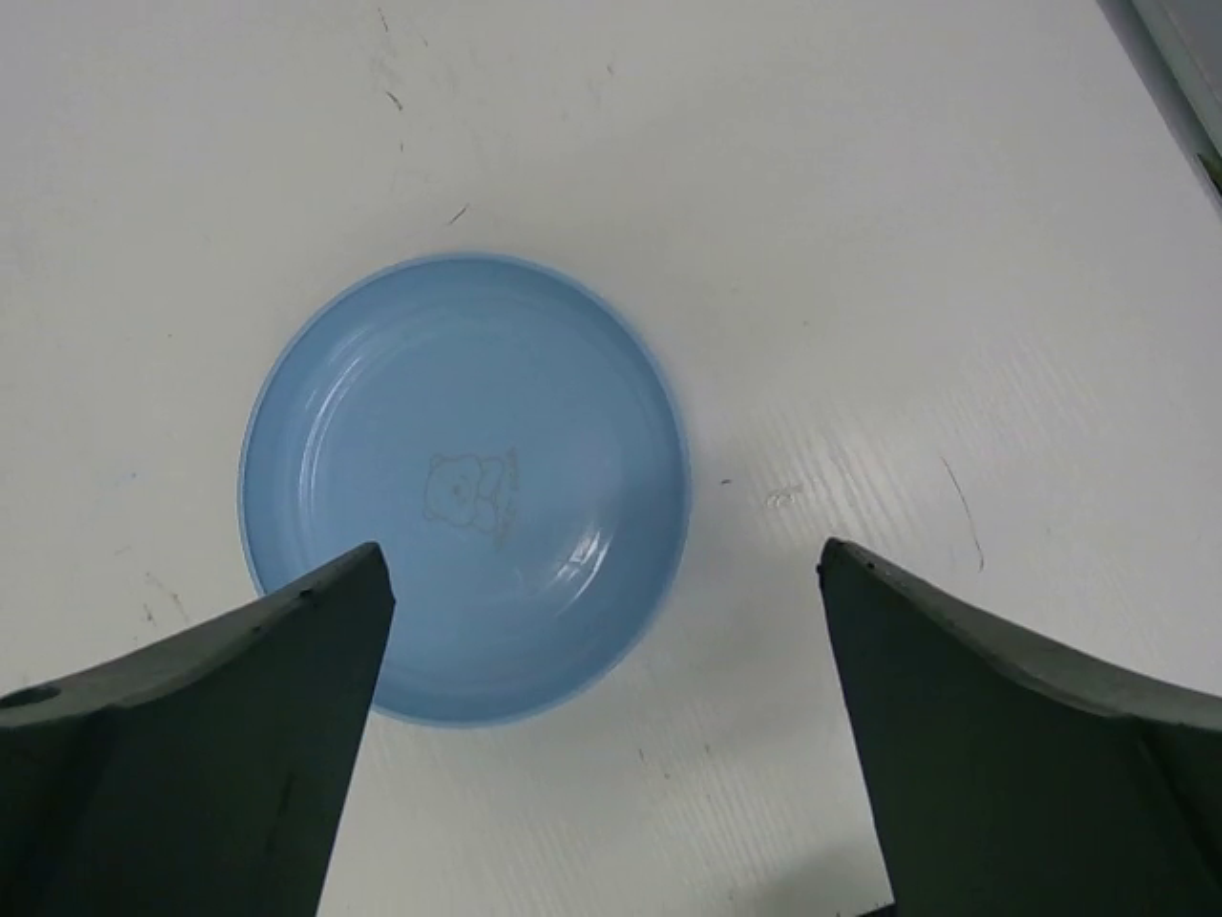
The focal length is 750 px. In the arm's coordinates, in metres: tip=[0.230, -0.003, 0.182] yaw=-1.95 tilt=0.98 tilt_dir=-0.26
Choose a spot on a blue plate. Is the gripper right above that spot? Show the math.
Blue plate: at (464, 415)
Where the gripper would land: (675, 547)
Offset right in the picture ≈ -0.095 m
Offset up in the picture ≈ 0.058 m
Picture right, in the arm's axes = (cos(yaw), sin(yaw)) = (cos(-1.95), sin(-1.95)) = (-0.370, -0.929)
Picture up, in the arm's axes = (-sin(yaw), cos(yaw)) = (0.929, -0.370)
Move = offset right × picture right + offset up × picture up = -0.095 × (-0.370, -0.929) + 0.058 × (0.929, -0.370) = (0.089, 0.067) m
Goal = tip + move = (0.230, -0.003) + (0.089, 0.067) = (0.319, 0.064) m
Distance to move = √(0.089² + 0.067²) = 0.111 m
Lined up (within 0.02 m)? 0.111 ≥ 0.02, so no
